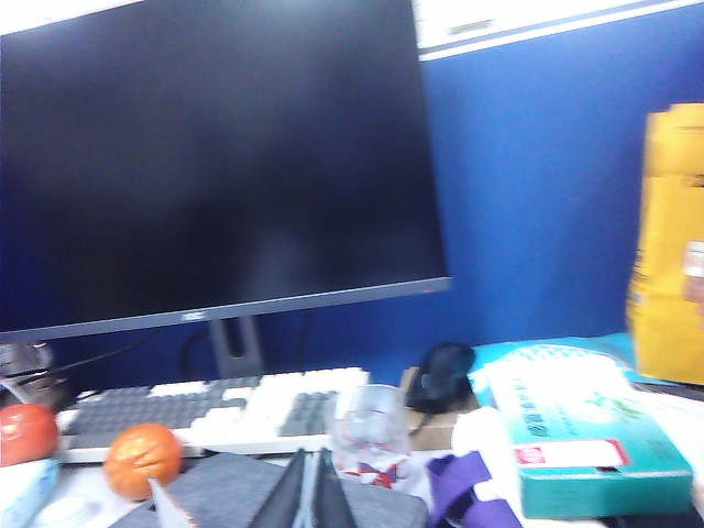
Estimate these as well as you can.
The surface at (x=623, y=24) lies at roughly 581 millimetres from the camera.
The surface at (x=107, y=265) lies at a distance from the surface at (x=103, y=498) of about 263 millimetres.
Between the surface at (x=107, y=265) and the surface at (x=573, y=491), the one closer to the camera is the surface at (x=573, y=491).
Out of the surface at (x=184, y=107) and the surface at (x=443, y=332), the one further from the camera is the surface at (x=443, y=332).
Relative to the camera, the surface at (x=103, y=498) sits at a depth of 549 millimetres.
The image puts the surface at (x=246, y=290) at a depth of 591 millimetres.
